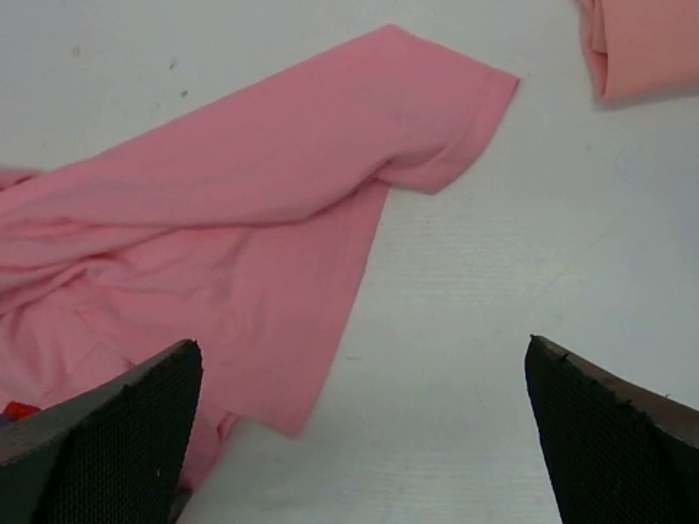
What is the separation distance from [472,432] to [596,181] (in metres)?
0.201

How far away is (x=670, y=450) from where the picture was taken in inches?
3.10

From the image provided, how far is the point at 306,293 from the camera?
43.3 centimetres

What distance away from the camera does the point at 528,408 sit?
39.6cm

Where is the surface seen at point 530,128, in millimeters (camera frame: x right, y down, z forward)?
(134, -99, 418)

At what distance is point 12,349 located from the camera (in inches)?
18.51

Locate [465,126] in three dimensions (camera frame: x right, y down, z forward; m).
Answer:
(0.087, -0.101, 0.426)

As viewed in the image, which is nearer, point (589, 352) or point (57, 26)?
point (589, 352)

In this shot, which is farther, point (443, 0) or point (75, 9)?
point (75, 9)

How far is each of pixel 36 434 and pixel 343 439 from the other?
0.350m

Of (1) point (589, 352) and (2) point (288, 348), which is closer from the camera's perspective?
(1) point (589, 352)

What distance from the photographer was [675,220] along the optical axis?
393 mm

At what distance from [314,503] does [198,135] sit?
0.298 m

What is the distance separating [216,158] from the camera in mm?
458

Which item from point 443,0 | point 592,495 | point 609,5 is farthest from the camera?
point 443,0

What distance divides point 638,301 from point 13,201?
500 mm

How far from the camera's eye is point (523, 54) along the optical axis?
16.74 inches

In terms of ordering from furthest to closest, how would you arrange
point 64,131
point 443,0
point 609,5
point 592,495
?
point 64,131
point 443,0
point 609,5
point 592,495

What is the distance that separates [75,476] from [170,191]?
40.0cm

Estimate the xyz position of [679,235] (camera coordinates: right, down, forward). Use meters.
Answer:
(0.233, -0.019, 0.392)

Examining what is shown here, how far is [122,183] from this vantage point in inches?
18.47

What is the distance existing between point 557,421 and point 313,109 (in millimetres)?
368

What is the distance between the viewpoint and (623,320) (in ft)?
1.286
